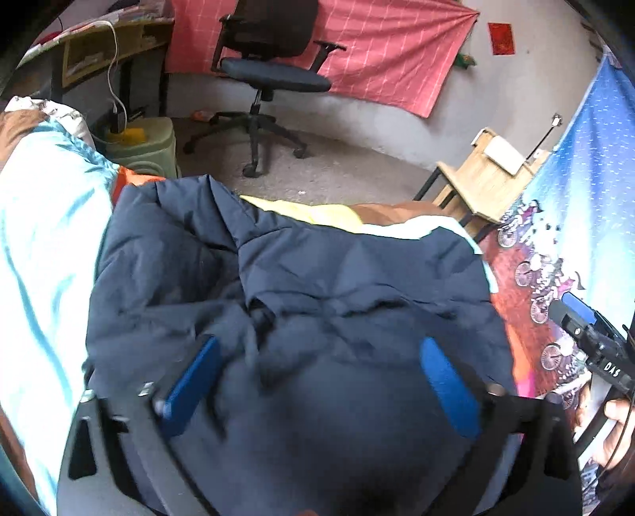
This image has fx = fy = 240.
Next, the distance between the spot at (212, 268) and the spot at (366, 304). (Unit: centimetres) A rough figure will do. Say it as you would aloud. -> Thirteen centimetres
I want to know how far the spot at (369, 210) is from the spot at (351, 334). (Unit: centimetres) A rough figure will do. Say it as you would aloud. -> Twenty-nine centimetres
i need the depth for the spot at (212, 268)
(Unit: centimetres) A rough figure will do. Say it as you would aloud. -> Eighteen centimetres
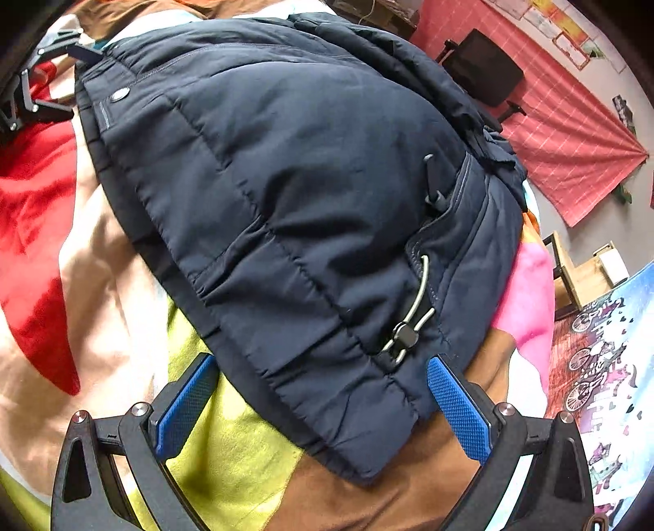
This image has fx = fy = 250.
Next, the distance between the spot at (308, 139) and the spot at (301, 353). (Unit: centimetres) A rough figure will do. Say it as you would aloud. -> Nine centimetres
I want to know how far the spot at (200, 255) is from the spot at (297, 159). (Unit: centimetres) A rough figure will do. Say it as you would aloud. -> Six centimetres
i need the depth for the spot at (349, 410)
(Unit: centimetres) A rough figure will do. Say it as you would aloud. -> Nine centimetres
